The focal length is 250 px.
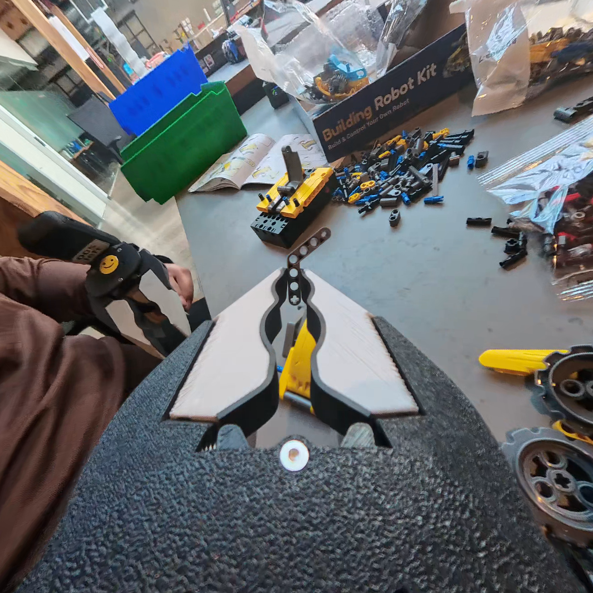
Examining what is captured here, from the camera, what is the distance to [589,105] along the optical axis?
0.20 meters

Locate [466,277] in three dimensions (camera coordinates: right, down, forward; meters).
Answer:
(0.122, -0.014, 0.178)

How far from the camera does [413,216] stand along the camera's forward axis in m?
0.23

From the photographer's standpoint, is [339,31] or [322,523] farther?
[339,31]

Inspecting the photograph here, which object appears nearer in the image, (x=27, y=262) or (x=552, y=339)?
(x=552, y=339)

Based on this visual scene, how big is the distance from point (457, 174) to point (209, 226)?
0.35m

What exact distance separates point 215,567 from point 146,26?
7340mm

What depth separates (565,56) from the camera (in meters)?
0.22

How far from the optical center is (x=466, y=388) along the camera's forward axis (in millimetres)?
144

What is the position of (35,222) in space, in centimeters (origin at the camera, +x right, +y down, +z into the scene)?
(-24.4, -6.9, 23.2)

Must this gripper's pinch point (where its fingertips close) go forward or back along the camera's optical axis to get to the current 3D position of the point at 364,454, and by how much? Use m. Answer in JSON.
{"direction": "back", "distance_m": 0.101}

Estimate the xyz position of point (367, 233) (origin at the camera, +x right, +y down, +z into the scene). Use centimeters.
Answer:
(7.0, -6.2, 24.6)

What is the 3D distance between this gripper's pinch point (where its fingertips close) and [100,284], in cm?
28.3

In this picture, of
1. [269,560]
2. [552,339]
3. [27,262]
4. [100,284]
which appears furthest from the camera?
[27,262]

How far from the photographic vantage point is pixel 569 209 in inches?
6.48

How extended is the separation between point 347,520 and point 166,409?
48 mm

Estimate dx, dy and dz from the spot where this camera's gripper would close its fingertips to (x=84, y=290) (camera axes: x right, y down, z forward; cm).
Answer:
(-32.7, 0.5, 23.2)

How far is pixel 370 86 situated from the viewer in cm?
28.7

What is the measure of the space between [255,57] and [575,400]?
0.55m

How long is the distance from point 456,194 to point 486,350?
150 millimetres

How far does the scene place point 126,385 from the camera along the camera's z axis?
0.996 feet

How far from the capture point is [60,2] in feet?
13.25

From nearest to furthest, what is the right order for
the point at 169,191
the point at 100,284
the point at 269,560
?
the point at 269,560
the point at 100,284
the point at 169,191

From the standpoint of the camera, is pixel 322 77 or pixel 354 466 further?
pixel 322 77

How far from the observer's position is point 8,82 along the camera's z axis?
4.05 meters

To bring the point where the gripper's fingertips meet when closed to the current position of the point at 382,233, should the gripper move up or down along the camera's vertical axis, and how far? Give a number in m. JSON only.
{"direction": "up", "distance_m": 0.045}

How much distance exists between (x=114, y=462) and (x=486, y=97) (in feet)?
1.24
